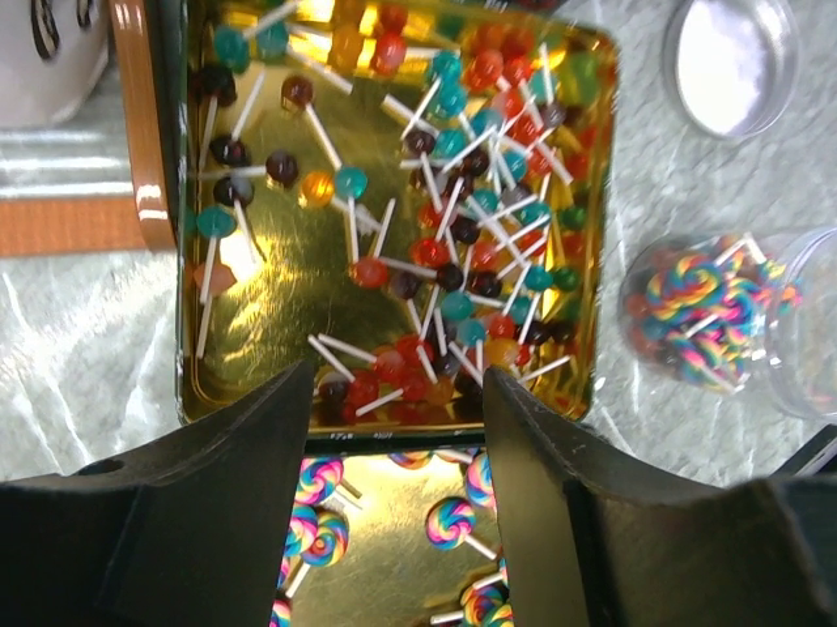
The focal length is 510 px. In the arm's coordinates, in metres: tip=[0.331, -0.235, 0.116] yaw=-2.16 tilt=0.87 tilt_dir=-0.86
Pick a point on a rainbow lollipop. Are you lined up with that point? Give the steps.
Rainbow lollipop: pixel (451, 519)
Going straight down, the gripper lands at: (346, 344)
Error right in the picture ≈ 0.055 m
Error up in the picture ≈ -0.091 m
Picture right, in the arm's axes = (cos(yaw), sin(yaw)) = (cos(-2.16), sin(-2.16)) = (-0.556, -0.831)
Picture up, in the arm's axes = (-sin(yaw), cos(yaw)) = (0.831, -0.556)
Move = error right × picture right + error up × picture up = 0.055 × (-0.556, -0.831) + (-0.091) × (0.831, -0.556) = (-0.106, 0.005) m
New position = tip + move = (0.331, -0.235) + (-0.106, 0.005) = (0.225, -0.230) m
Length of the move = √((-0.106)² + 0.005²) = 0.106 m
Lined up (within 0.02 m)? 0.106 ≥ 0.02, so no
